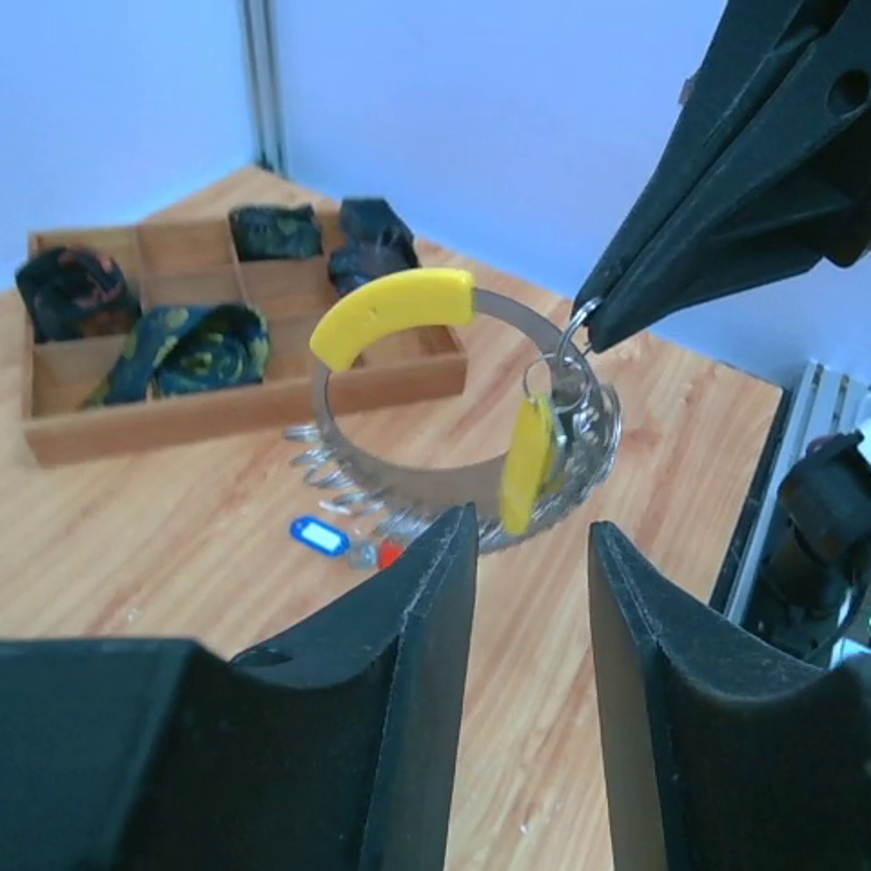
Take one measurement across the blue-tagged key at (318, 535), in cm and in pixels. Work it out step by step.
Physical size ≈ 5.0 cm
Opposite edges: (292, 522), (349, 550)
Size in pixels = √((349 - 292)² + (550 - 522)²) = 64 px
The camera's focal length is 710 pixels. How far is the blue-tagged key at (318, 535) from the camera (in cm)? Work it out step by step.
Depth = focal length × physical size / size in pixels = 710 × 5.0 / 64 = 55.5 cm
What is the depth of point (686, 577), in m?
0.571
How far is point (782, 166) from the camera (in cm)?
16.2
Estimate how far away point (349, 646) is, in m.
0.077
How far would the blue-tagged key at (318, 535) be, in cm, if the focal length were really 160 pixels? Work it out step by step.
Depth = focal length × physical size / size in pixels = 160 × 5.0 / 64 = 12.5 cm
